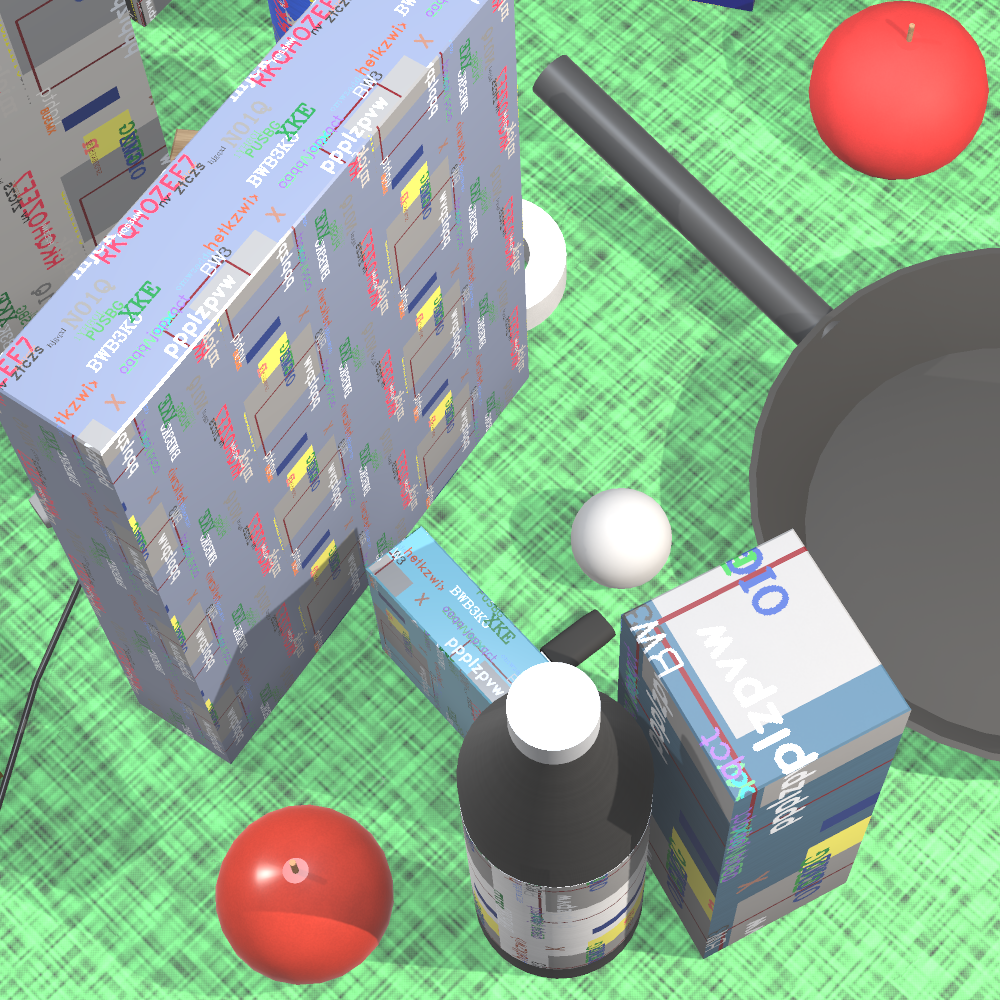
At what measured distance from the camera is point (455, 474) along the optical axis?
0.980 meters

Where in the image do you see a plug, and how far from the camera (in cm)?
(579, 640), 93.4 cm

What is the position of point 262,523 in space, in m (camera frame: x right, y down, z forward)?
(-0.087, 0.009, 0.814)

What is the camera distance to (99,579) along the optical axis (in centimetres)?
80.2

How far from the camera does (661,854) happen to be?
0.863m

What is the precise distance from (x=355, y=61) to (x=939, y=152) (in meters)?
0.360

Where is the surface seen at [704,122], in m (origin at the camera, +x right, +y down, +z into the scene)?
(0.097, -0.180, 1.059)

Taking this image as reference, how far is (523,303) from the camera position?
3.083 ft

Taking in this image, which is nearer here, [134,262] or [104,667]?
[134,262]

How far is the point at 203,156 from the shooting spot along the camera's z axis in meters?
0.719

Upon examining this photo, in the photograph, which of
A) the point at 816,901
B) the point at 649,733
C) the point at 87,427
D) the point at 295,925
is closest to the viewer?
the point at 87,427

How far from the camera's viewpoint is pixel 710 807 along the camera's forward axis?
742 millimetres

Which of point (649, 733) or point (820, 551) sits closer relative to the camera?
point (649, 733)

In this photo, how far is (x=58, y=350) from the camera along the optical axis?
27.11 inches

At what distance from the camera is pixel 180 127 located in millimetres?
1067

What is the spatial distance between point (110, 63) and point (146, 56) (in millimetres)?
180

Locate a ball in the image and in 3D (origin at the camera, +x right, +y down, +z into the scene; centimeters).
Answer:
[621,538], at (5.0, 1.6, 91.9)

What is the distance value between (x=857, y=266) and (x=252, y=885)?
1.327ft

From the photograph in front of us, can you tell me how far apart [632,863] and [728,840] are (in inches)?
2.11
